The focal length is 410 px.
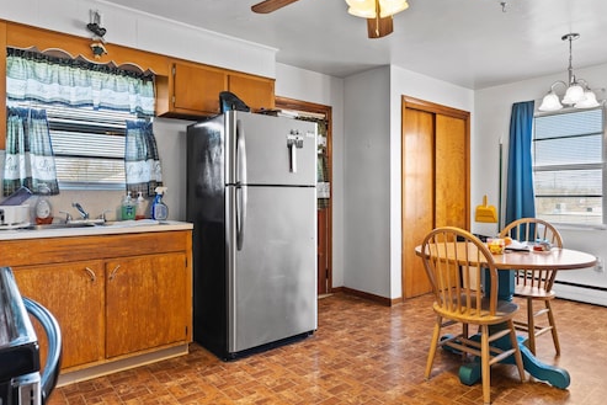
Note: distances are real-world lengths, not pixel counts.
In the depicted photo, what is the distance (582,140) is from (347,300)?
10.2 feet

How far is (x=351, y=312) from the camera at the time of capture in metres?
4.10

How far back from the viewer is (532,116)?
4735 millimetres

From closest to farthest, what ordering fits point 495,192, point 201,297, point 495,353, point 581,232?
point 495,353
point 201,297
point 581,232
point 495,192

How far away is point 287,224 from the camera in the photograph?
126 inches

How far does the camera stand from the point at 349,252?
4775mm

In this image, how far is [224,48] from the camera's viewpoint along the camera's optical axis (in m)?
3.51

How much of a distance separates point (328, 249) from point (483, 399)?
2.59 meters

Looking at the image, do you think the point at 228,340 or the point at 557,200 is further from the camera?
the point at 557,200

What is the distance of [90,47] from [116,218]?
123 centimetres

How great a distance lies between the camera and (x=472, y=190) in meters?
5.37

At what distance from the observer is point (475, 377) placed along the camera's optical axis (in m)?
2.49

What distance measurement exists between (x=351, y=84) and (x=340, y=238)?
178 centimetres

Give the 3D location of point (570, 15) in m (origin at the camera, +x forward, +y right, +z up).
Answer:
(2.99, 2.01, 1.41)

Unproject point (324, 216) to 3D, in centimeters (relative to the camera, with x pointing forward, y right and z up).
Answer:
(469, 24, -15)

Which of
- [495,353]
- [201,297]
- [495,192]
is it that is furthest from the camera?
[495,192]

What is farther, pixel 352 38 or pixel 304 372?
pixel 352 38

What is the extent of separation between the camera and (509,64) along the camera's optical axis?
4.24 metres

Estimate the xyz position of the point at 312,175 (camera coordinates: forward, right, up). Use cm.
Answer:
(334, 7, 22)

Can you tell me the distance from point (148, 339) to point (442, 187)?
3645mm

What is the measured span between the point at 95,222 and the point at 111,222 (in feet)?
0.50

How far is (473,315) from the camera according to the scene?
7.80 ft
